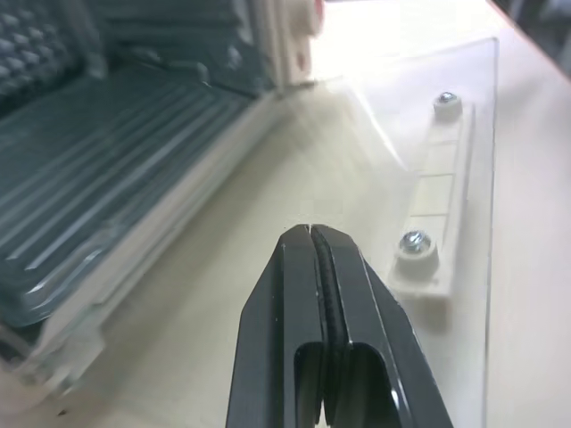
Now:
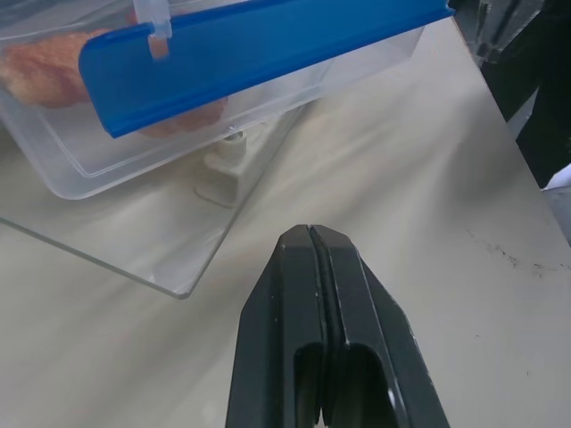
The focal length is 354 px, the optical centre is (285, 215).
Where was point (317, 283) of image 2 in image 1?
on the gripper
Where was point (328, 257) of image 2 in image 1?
on the gripper
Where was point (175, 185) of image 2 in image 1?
hidden
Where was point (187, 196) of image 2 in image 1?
hidden
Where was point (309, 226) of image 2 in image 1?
on the gripper
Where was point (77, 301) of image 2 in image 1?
out of view
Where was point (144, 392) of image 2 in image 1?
out of view
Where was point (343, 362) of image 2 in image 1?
on the gripper
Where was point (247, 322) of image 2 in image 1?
on the gripper
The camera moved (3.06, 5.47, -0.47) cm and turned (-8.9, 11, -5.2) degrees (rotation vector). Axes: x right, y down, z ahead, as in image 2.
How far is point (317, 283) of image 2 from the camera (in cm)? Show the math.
In image 1: it moves with the camera, so can't triangulate
Estimated depth ≈ 6.8 cm
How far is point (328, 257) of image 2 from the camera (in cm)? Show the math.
In image 1: it moves with the camera, so can't triangulate
Estimated depth ≈ 7.2 cm
